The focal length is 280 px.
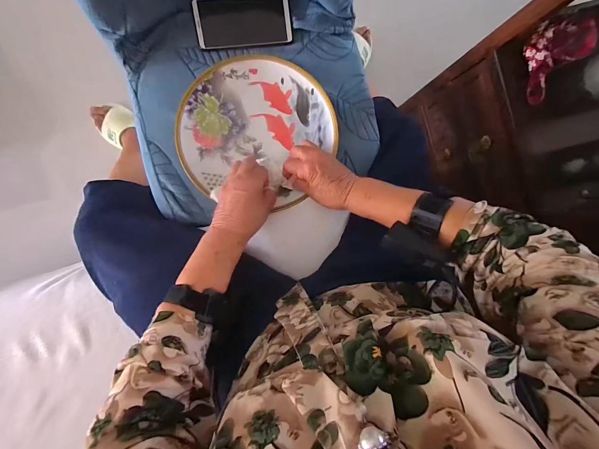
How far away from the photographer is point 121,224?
43.7 centimetres

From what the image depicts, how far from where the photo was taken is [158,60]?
0.456 meters

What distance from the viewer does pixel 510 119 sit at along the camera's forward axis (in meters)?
0.558

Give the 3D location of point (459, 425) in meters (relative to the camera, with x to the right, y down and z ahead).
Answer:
(0.096, 0.120, 0.174)

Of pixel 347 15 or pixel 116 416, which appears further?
pixel 347 15

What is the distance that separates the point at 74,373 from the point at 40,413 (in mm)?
86

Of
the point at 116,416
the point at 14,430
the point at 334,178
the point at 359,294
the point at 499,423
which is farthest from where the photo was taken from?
the point at 14,430

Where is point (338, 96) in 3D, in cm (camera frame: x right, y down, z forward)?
(6.9, -22.6, 49.2)

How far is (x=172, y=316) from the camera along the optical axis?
310mm

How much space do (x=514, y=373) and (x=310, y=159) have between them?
0.306 metres

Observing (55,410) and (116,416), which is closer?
(116,416)

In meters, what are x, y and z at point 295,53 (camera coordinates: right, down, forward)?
(-0.006, -0.296, 0.481)

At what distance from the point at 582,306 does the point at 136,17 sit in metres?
0.618

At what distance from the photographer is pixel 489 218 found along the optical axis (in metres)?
0.307

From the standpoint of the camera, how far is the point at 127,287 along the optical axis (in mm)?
415

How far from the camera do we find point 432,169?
84.5 cm

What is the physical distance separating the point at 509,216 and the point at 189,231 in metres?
0.431

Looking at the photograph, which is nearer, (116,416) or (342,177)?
(116,416)

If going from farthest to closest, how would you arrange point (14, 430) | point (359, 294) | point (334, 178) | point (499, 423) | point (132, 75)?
point (14, 430) → point (132, 75) → point (334, 178) → point (359, 294) → point (499, 423)

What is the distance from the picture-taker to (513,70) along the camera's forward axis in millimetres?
538

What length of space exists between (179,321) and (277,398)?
14.8cm

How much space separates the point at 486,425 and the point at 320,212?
0.323m

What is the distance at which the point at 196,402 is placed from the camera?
1.017 ft
